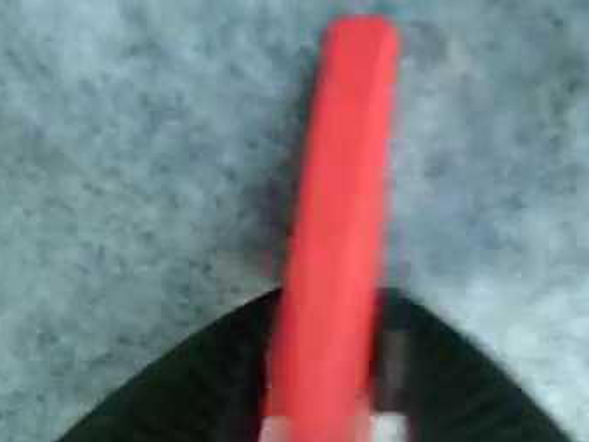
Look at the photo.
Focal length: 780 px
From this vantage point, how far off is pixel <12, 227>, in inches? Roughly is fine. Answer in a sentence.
From where the picture was taken, pixel <12, 227> is about 5 inches away.
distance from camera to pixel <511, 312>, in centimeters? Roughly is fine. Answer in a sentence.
The camera sees pixel <511, 312> at a depth of 12 centimeters.
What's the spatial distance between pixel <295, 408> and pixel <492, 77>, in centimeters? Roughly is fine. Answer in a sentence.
A string stretched from pixel <295, 408> to pixel <492, 77> would measure 5 centimeters.
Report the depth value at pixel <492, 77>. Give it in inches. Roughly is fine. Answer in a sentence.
Looking through the camera, pixel <492, 77> is about 4 inches away.
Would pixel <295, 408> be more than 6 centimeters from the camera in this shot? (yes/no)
Yes.
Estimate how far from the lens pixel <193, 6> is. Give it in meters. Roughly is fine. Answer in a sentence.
The depth of pixel <193, 6> is 0.10 meters.
